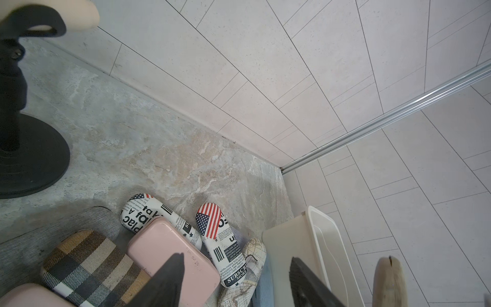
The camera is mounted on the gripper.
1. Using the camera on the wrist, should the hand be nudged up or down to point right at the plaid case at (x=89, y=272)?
down
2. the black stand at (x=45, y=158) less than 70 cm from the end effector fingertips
yes
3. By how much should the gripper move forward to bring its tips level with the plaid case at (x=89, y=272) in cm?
5.7 cm
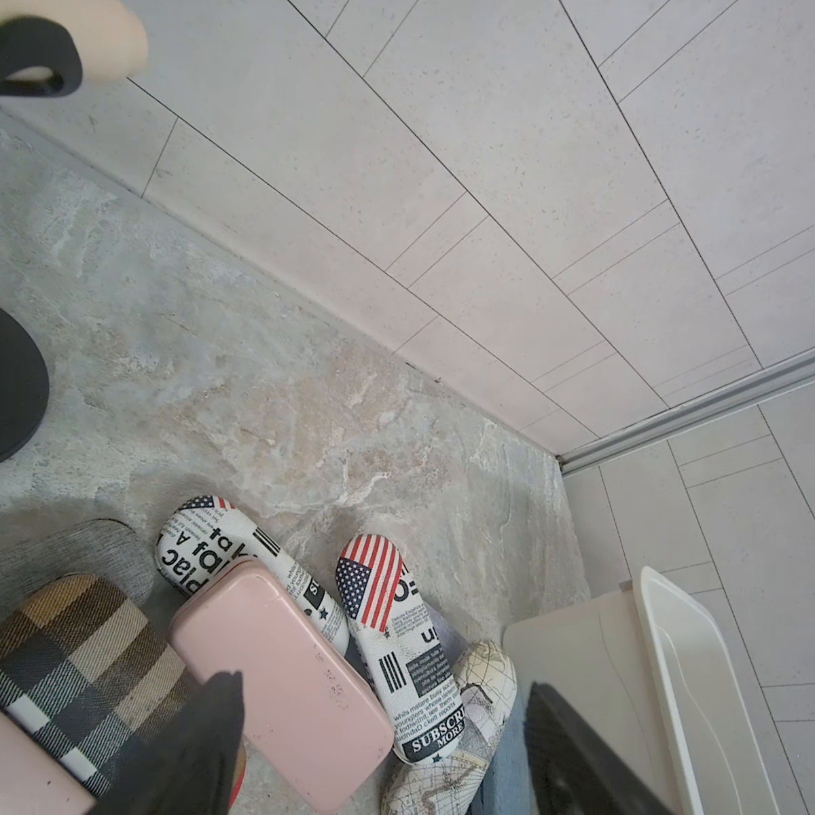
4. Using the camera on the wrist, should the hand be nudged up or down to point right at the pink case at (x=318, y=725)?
down
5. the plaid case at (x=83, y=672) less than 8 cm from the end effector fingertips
no
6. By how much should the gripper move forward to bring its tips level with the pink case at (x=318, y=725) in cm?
11.8 cm
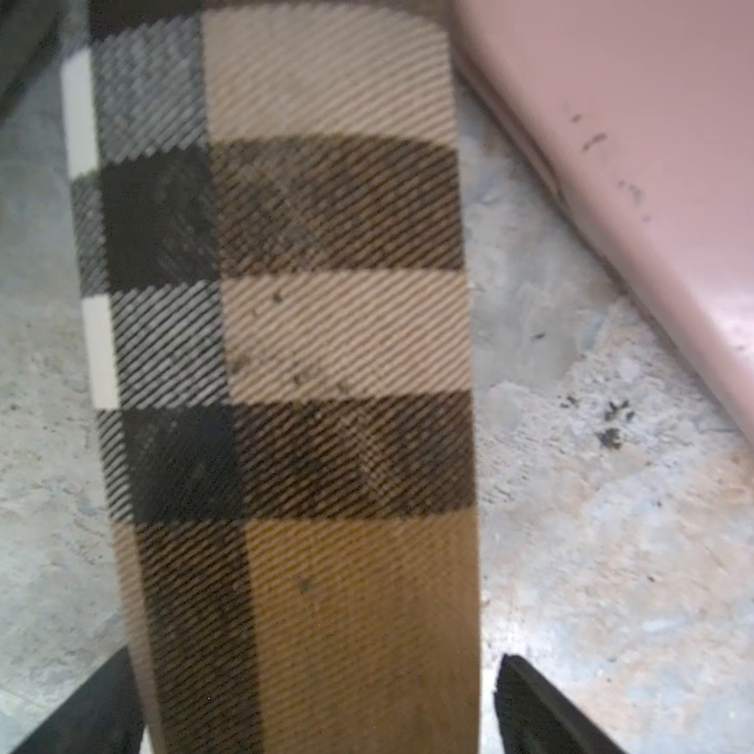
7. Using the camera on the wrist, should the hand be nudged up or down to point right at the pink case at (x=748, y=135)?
up
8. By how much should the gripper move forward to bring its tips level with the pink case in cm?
3.1 cm
